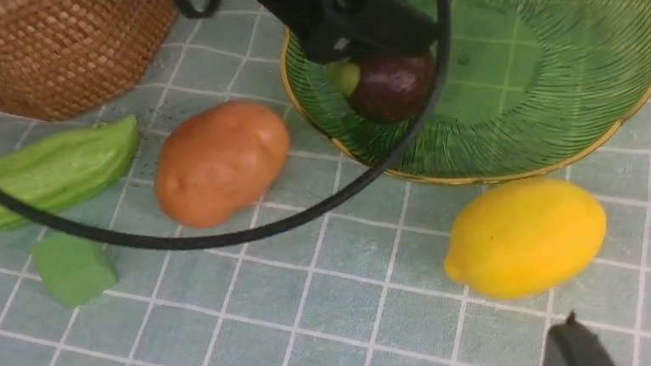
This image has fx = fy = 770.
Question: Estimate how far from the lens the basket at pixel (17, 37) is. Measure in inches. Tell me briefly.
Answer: Its depth is about 19.2 in.

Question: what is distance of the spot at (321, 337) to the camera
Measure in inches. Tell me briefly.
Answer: Around 18.1 in.

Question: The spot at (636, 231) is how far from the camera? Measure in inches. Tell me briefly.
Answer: 18.2 in from the camera.

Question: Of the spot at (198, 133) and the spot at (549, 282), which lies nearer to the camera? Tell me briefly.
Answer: That's the spot at (549, 282).

